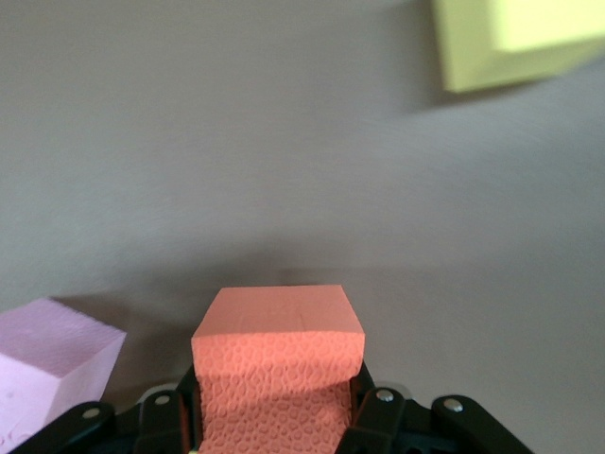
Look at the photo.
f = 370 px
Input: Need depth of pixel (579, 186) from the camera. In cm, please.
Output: 21.1cm
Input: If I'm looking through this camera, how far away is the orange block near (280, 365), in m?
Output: 0.125m
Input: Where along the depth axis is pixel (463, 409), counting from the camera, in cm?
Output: 10.3cm
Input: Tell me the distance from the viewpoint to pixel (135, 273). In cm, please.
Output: 23.2cm
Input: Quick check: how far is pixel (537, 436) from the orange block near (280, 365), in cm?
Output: 20.2cm
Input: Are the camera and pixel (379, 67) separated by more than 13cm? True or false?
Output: True
